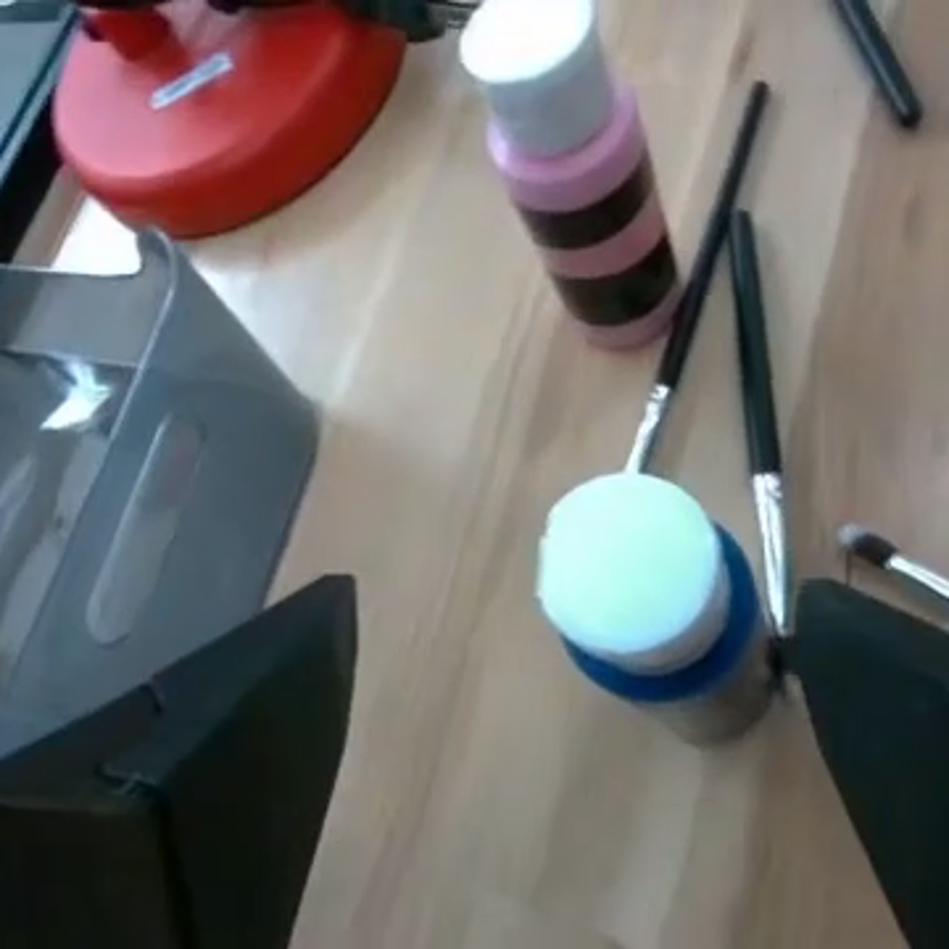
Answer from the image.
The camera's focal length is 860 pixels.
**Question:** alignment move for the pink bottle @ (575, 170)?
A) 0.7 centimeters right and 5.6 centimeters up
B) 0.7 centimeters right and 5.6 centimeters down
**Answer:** A

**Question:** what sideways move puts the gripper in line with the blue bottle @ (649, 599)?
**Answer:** 1.2 centimeters right

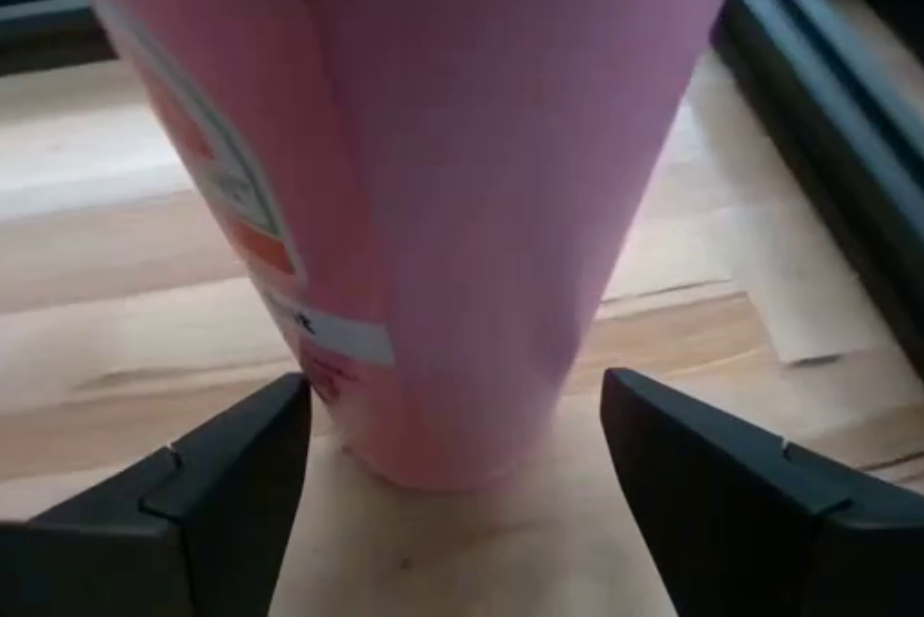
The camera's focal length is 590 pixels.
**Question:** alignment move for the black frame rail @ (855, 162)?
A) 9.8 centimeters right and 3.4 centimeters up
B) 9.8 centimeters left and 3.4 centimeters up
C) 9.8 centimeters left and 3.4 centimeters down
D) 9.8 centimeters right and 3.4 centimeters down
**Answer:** A

